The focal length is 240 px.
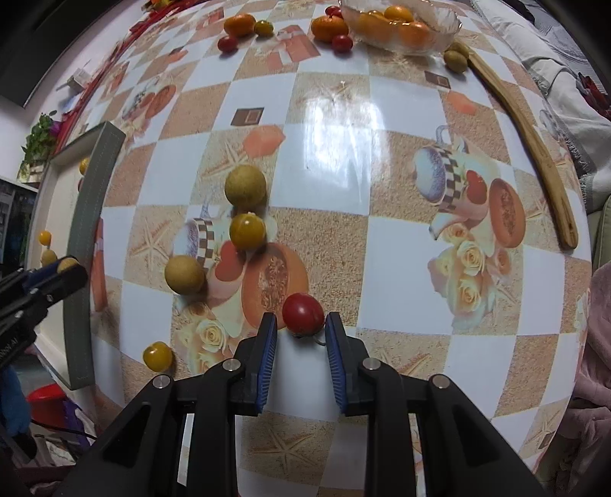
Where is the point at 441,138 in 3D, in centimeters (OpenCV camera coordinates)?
(10.3, -8.9, 13.2)

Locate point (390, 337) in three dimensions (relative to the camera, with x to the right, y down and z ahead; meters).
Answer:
(0.053, 0.044, 0.125)

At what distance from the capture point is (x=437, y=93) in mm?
136

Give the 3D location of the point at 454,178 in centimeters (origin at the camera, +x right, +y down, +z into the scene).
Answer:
(10.6, -5.6, 12.8)

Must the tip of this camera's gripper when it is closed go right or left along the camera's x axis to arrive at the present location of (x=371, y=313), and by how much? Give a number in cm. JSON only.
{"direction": "right", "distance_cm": 4.0}

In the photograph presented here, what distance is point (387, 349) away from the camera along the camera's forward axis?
4.88 inches

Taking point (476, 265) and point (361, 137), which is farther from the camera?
point (361, 137)

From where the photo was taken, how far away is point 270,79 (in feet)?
0.53

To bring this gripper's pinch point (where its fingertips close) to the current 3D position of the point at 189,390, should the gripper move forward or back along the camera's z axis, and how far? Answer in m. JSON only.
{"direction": "back", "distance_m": 0.062}

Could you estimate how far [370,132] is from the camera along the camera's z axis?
14.1cm

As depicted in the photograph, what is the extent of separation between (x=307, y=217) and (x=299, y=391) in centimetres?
10.7

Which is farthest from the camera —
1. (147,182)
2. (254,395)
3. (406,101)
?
(147,182)

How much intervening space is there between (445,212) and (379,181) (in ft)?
0.16

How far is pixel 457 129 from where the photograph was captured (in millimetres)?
131

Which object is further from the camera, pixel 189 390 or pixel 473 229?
pixel 473 229

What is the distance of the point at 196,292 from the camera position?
147mm

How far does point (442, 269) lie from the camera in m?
0.12

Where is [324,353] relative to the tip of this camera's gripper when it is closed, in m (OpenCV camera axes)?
(0.013, 0.018, 0.001)

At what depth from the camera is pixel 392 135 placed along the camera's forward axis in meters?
0.14

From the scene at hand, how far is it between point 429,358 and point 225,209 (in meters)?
0.16

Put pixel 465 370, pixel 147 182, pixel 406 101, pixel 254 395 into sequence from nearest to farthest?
pixel 254 395 < pixel 465 370 < pixel 406 101 < pixel 147 182

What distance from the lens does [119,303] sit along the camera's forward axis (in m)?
0.16

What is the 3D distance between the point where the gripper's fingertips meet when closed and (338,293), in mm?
28

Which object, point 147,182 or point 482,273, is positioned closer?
point 482,273

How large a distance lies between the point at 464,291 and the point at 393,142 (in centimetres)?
10.9

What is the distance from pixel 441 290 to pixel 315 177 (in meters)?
0.10
